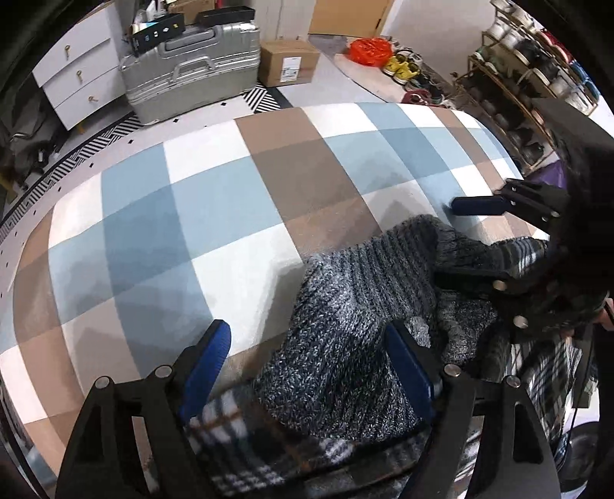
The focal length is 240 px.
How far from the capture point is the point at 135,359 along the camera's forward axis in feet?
0.34

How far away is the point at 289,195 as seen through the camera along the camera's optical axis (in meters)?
0.15

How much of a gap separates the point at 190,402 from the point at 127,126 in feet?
3.19

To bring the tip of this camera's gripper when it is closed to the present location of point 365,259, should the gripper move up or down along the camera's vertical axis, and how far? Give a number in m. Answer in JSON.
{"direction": "up", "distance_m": 0.037}

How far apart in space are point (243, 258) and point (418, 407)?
118 mm

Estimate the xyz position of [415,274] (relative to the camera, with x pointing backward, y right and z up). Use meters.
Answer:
(-0.146, 0.072, -0.008)

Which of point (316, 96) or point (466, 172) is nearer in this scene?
point (466, 172)

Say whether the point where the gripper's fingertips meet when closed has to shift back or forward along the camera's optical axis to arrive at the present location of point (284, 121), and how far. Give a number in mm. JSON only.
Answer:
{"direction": "forward", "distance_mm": 42}

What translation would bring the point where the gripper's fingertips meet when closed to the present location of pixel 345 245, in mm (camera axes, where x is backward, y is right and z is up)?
(-21, 25, 45)

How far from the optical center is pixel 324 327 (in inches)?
4.62

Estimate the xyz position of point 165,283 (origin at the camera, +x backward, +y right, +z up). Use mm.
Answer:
(-120, -83, -12)

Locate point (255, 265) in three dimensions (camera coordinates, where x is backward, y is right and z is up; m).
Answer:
(-0.135, -0.030, -0.002)

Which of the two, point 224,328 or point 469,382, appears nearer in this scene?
point 469,382

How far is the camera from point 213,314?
0.401 feet

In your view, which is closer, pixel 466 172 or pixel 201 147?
pixel 201 147

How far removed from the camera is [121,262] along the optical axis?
0.12 meters

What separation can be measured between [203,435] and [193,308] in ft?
0.24

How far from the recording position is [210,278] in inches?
5.00

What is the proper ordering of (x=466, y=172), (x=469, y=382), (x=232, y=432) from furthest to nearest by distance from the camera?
(x=466, y=172) > (x=232, y=432) > (x=469, y=382)

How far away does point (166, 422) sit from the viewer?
49 mm

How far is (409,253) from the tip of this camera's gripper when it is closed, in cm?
8.3

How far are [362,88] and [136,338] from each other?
114.5cm

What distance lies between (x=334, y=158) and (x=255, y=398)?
0.567 ft

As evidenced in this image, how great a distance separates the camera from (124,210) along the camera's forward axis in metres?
0.12

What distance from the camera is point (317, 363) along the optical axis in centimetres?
11.2

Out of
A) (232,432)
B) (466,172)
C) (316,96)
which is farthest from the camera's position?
(316,96)
